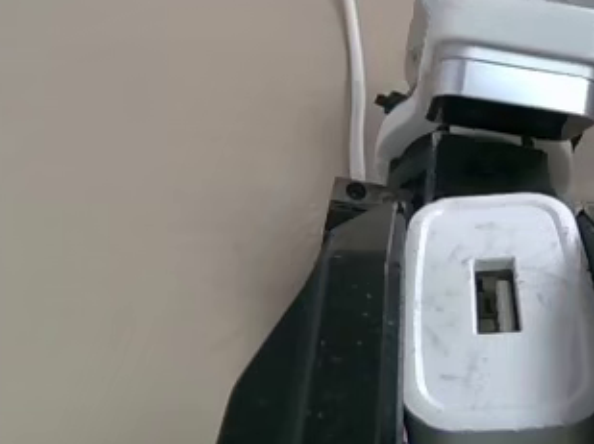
1. Guess how far the white charger at (x=504, y=348) is from the lens. Measure in centimeters. Format: JSON
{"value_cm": 8.0}
2. Which one's further back, the spot at pixel (x=464, y=29) or the spot at pixel (x=164, y=137)? Format: JSON
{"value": "spot at pixel (x=164, y=137)"}
3. What's the straight distance from the white charger at (x=504, y=348) over to the spot at pixel (x=462, y=79)? Measure in centimeters. Format: JSON
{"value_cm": 11.6}
4. What is the depth value of the spot at pixel (x=535, y=439)? Measure in centimeters. Format: JSON
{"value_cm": 7.4}
5. Which is more close to camera, the spot at pixel (x=235, y=410) or the spot at pixel (x=493, y=31)? Format: JSON
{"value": "spot at pixel (x=235, y=410)"}
6. The spot at pixel (x=462, y=79) or the spot at pixel (x=285, y=148): which one is nearer the camera? Format: JSON
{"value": "spot at pixel (x=462, y=79)"}
